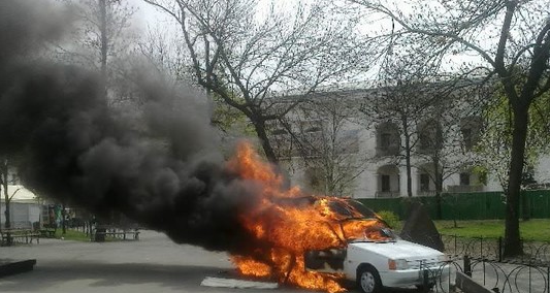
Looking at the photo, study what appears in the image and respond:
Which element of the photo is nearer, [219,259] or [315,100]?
[219,259]

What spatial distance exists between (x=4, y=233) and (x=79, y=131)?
46.1 ft

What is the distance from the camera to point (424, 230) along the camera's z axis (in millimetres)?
18738

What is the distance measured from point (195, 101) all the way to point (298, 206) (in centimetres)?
513

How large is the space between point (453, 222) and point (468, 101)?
24.4 meters

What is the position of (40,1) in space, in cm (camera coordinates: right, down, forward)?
(-589, -364, 1542)

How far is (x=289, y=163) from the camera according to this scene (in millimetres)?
24751

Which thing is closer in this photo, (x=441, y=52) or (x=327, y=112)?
(x=441, y=52)

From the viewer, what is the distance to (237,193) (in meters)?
13.1

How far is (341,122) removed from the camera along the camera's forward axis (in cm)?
3603

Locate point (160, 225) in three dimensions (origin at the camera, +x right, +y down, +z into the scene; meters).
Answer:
(-2.64, 1.82, 14.13)

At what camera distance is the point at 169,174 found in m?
13.8

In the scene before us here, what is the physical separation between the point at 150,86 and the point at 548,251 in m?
12.6

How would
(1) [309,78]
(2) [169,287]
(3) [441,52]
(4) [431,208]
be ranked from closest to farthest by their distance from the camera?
1. (2) [169,287]
2. (3) [441,52]
3. (1) [309,78]
4. (4) [431,208]

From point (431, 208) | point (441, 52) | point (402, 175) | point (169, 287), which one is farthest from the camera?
point (402, 175)

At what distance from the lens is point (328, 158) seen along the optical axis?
36284 mm

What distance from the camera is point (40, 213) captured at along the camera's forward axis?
4127cm

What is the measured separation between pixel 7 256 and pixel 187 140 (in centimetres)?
893

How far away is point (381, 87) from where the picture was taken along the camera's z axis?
54.5ft

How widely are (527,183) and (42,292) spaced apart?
3550 centimetres

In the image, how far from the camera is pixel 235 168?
1407 cm

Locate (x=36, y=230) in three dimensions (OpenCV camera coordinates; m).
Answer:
(-11.42, 4.03, 29.38)
